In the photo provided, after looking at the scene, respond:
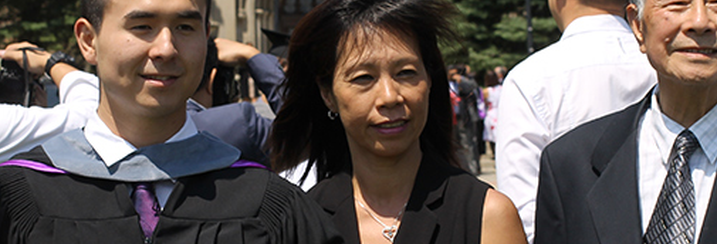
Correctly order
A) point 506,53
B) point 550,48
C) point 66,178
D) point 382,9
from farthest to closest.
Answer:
1. point 506,53
2. point 550,48
3. point 382,9
4. point 66,178

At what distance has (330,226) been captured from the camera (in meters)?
2.49

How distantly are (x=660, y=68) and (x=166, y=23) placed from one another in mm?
1265

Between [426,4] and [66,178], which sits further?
[426,4]

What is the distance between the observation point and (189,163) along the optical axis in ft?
8.14

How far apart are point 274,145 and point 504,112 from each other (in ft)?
2.84

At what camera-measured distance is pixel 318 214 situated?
8.13ft

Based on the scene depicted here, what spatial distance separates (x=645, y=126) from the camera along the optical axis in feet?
8.56

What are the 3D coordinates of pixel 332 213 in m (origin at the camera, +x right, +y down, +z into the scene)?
(-0.07, 0.27, 2.81)

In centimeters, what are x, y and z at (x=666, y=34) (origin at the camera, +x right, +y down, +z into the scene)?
(77, -22, 245)

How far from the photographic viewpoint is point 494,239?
2657 mm

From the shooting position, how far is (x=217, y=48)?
462 cm

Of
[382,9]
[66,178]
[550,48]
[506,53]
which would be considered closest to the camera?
[66,178]

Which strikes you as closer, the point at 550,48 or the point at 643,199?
the point at 643,199

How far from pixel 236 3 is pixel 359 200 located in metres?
24.3

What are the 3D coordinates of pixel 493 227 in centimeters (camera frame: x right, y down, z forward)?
(37, 29, 267)

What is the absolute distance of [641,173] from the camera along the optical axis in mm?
2541

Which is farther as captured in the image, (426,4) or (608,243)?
(426,4)

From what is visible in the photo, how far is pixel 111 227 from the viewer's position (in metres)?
2.34

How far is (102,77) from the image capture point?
2492 millimetres

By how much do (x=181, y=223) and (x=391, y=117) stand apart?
0.70 metres

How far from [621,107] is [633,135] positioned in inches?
36.4

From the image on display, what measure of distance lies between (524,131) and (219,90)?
230cm
